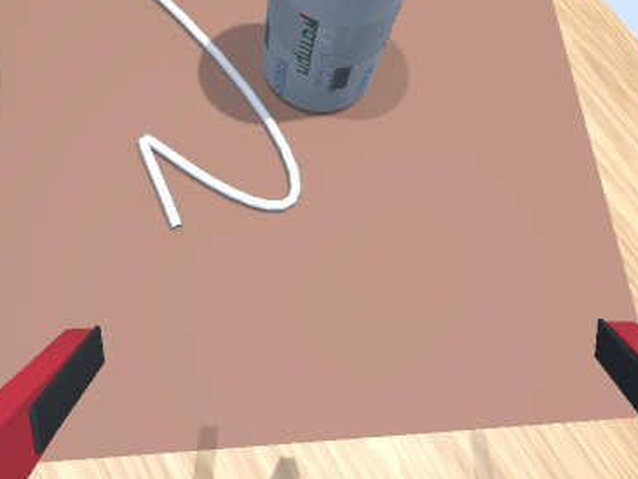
[request] How far into the scene is pixel x=142, y=406, counting from the camera? Use inches.
[reply] By my estimate, pixel x=142, y=406 is 11.4 inches from the camera.
[request] How far into the scene is pixel x=225, y=148, counting from the camera? Use inches.
[reply] By my estimate, pixel x=225, y=148 is 13.1 inches from the camera.
[request] How far into the scene is pixel x=523, y=452, counting from the camera? Use inches.
[reply] By my estimate, pixel x=523, y=452 is 12.1 inches from the camera.
[request] How far into the scene is pixel x=476, y=295, counting from the camera? Use inches.
[reply] By my estimate, pixel x=476, y=295 is 12.9 inches from the camera.
[request] How far into the scene is pixel x=417, y=411, counting from the camera? Use inches.
[reply] By my estimate, pixel x=417, y=411 is 12.0 inches from the camera.
[request] How far into the scene is pixel x=506, y=452, counting from the camera? Use inches.
[reply] By my estimate, pixel x=506, y=452 is 12.0 inches from the camera.
